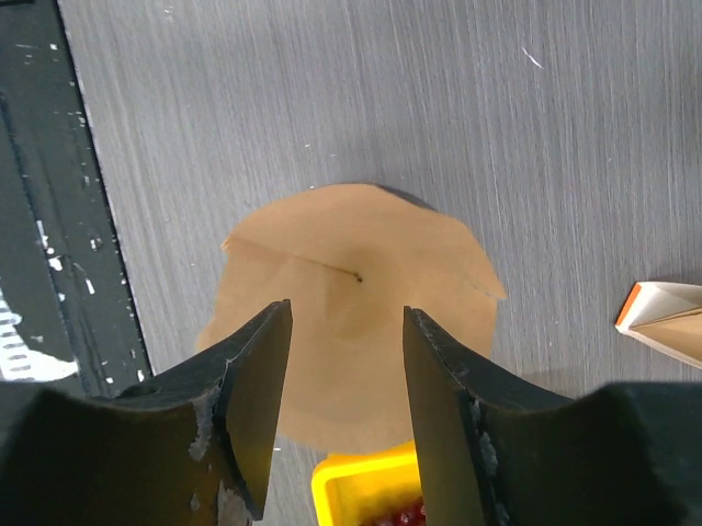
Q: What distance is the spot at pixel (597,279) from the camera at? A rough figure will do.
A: 40 centimeters
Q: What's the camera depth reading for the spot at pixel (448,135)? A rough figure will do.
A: 37 centimeters
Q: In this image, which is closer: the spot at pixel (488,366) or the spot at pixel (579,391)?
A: The spot at pixel (488,366)
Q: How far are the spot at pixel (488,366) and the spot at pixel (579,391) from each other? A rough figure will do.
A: 39 centimeters
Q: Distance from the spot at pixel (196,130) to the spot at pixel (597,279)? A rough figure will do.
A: 38 centimeters
